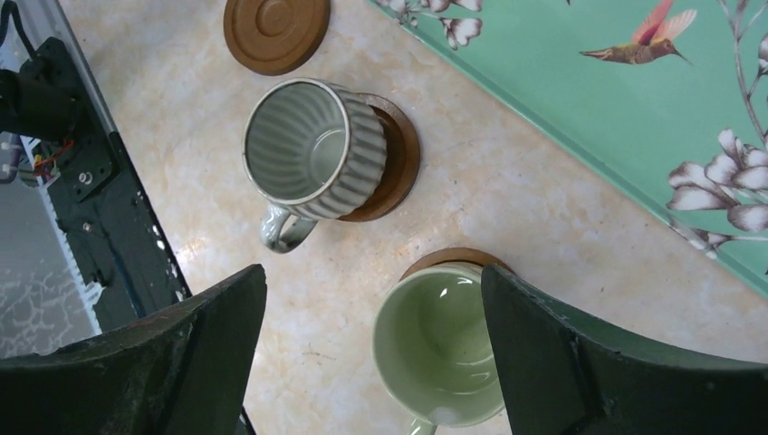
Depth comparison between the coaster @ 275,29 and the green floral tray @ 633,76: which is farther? the coaster
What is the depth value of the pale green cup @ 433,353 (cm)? 29.6 cm
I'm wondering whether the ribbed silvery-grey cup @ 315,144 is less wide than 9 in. yep
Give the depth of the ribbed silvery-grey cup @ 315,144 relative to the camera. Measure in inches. 13.2 in
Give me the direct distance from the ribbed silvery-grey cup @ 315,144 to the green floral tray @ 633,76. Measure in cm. 24.5 cm
